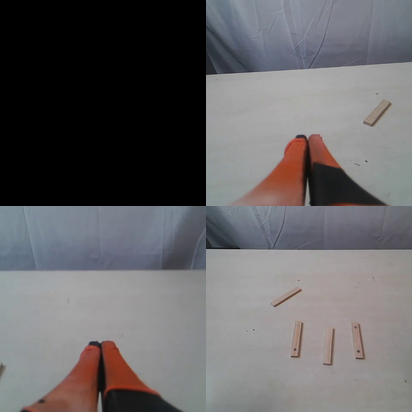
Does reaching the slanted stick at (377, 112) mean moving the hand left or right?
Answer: Right
